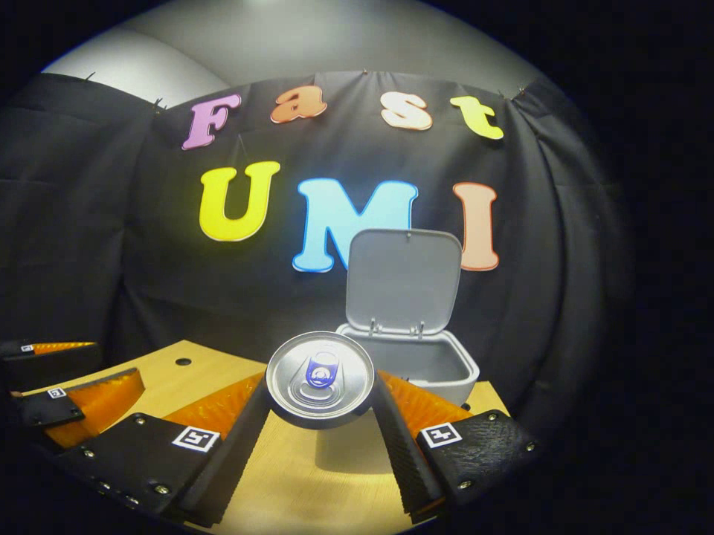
How much distance separates the camera from the pop can at pixel <320, 376>? A rough figure will do. Write numbers in words.
Answer:
Twelve centimetres
Please tell me the depth of the surface at <303, 266> as seen from the camera. A rough figure will do. Write numbers in words.
Answer:
Sixty-four centimetres
How far is the pop can at pixel <320, 376> to the surface at <419, 238>? A rough figure will do. Write numbers in words.
Answer:
Thirty-one centimetres
From where the camera sits, does the surface at <357, 260> lie nearer than the surface at <244, 199>? Reply YES or NO.
Answer:
YES
